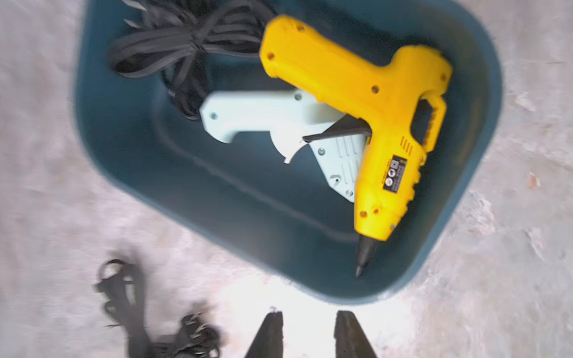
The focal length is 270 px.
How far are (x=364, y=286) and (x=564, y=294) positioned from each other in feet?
0.50

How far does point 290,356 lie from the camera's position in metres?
0.26

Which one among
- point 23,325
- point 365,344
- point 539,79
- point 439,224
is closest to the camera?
point 365,344

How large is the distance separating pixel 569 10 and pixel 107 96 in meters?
0.32

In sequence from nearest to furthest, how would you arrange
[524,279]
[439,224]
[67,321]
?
[439,224]
[524,279]
[67,321]

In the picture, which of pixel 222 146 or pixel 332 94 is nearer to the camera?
pixel 332 94

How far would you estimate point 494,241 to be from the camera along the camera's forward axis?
18.8 centimetres

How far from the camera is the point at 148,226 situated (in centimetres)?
28.9

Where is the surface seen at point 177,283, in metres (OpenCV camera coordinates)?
(-0.111, 0.100, 0.292)

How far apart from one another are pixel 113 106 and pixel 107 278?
0.17m

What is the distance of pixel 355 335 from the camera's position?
7.8 centimetres

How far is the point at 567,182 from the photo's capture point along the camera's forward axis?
16.6 centimetres

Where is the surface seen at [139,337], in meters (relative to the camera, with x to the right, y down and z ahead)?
(-0.153, 0.154, 0.302)

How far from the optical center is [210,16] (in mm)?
195

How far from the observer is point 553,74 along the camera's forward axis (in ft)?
0.52

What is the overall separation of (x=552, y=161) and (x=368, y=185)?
134mm

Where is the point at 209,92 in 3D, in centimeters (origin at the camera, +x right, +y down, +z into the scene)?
(-6.3, -6.7, 22.8)

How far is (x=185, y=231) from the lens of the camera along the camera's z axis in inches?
10.84

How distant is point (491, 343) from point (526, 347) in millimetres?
24

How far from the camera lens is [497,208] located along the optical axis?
0.18 m

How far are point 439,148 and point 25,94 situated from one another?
40.5 cm

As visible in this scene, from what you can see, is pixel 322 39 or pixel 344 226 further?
pixel 344 226

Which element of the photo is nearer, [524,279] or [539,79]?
[539,79]
